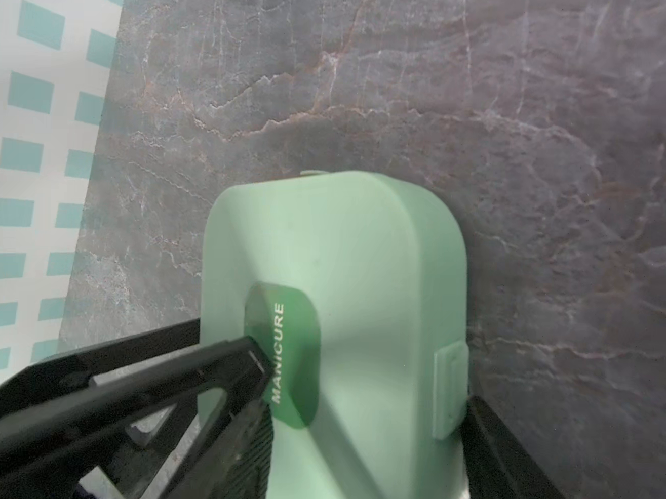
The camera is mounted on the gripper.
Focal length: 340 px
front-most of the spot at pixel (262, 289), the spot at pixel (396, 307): the spot at pixel (396, 307)
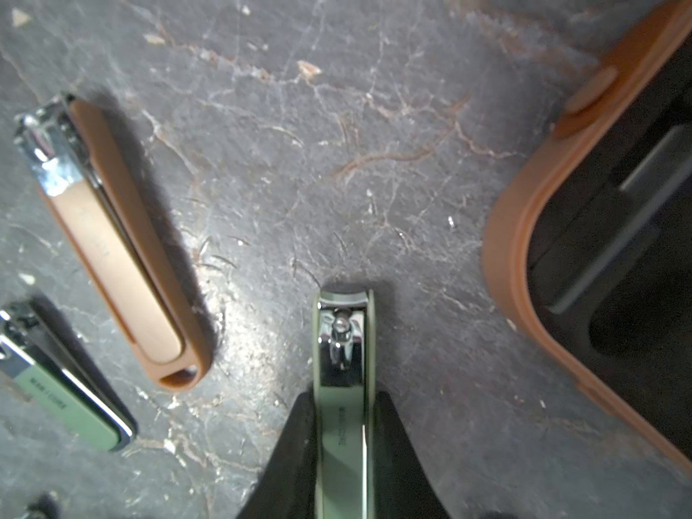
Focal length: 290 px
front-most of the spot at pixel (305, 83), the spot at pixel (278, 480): the spot at pixel (278, 480)
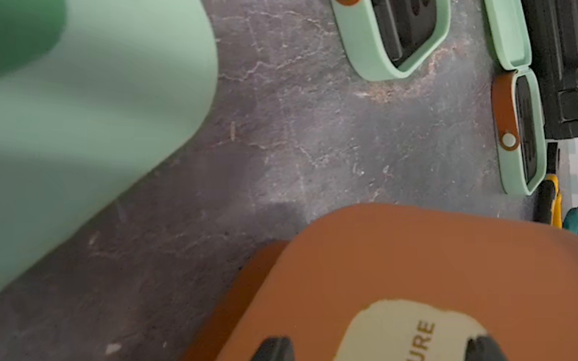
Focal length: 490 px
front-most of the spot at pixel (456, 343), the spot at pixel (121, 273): the spot at pixel (456, 343)
